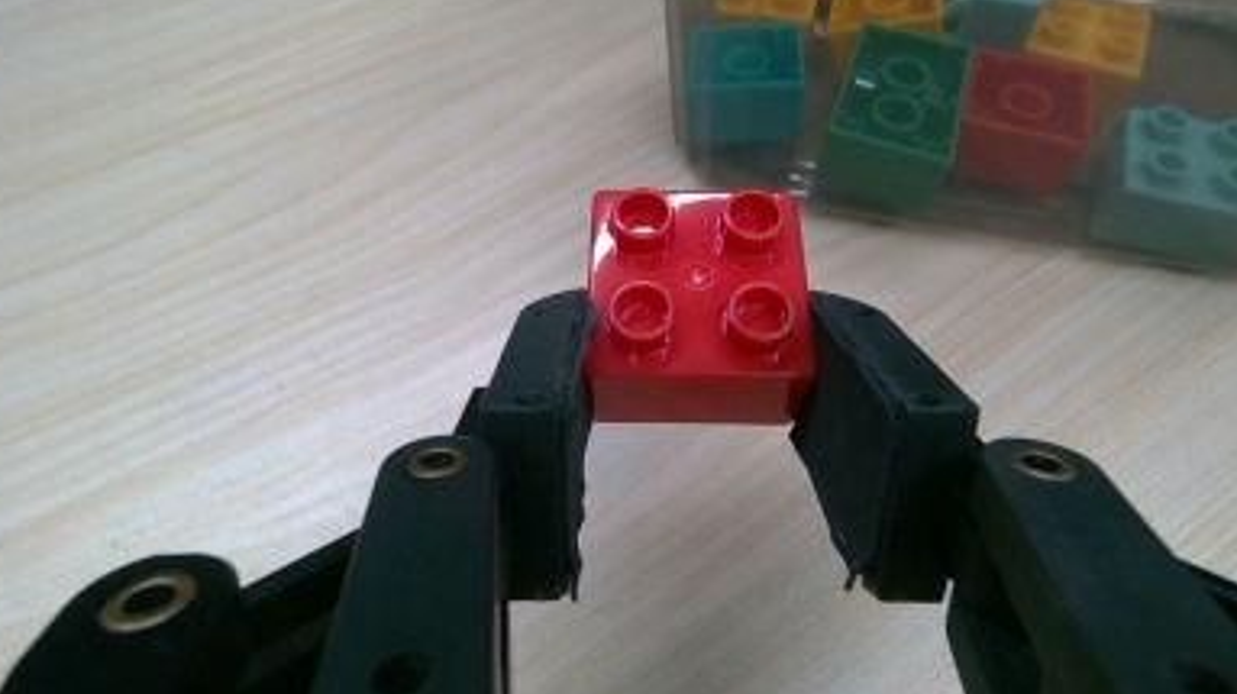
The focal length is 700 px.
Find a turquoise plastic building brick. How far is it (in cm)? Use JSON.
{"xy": [1180, 201], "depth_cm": 16.9}
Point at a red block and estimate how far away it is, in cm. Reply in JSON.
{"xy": [699, 347], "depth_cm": 9.8}
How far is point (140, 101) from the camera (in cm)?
23.9
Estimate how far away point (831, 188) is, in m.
0.193
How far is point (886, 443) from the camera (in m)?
0.075
